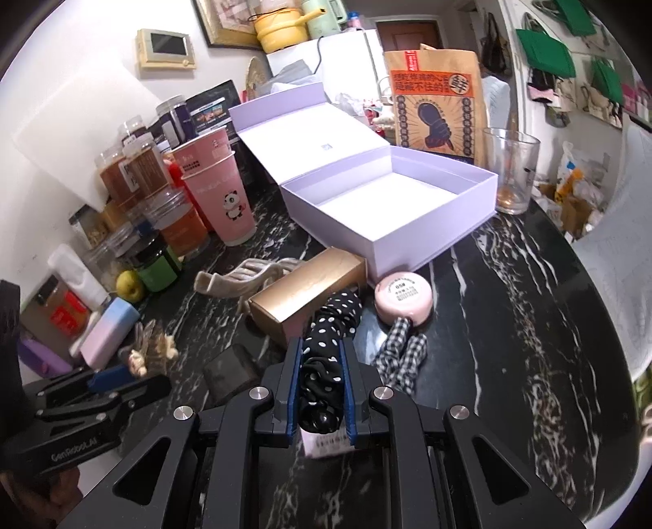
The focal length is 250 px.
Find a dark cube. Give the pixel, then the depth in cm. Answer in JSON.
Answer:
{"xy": [230, 372], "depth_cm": 16.5}

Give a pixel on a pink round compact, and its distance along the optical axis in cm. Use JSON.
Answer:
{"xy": [406, 299], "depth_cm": 19.4}

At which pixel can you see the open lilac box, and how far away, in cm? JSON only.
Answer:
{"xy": [391, 212], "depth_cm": 33.0}

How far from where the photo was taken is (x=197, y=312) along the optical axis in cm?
28.3

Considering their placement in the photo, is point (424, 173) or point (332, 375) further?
point (424, 173)

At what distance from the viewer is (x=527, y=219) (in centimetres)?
25.4

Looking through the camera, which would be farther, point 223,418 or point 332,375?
point 332,375

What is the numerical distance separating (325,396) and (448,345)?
0.430ft

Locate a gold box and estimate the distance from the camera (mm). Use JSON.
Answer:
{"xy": [306, 291], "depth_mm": 196}

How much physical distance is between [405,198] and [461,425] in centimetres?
35.0

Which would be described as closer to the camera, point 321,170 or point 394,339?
point 394,339

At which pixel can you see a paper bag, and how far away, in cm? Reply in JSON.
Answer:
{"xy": [438, 106], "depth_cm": 29.6}

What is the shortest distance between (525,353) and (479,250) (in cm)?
13.2

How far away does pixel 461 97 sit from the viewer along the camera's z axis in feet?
0.852

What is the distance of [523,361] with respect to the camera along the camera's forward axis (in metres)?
0.141

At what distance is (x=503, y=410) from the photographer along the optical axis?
4.84 inches

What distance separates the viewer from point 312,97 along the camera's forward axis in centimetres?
46.2

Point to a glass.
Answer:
(512, 175)

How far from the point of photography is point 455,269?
232 millimetres

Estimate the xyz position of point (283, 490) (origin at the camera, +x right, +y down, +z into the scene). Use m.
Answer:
(-0.025, 0.145, 0.123)

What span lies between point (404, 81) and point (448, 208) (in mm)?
261

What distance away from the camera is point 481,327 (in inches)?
6.95

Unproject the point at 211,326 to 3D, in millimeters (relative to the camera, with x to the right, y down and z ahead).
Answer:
(-122, 54, 259)
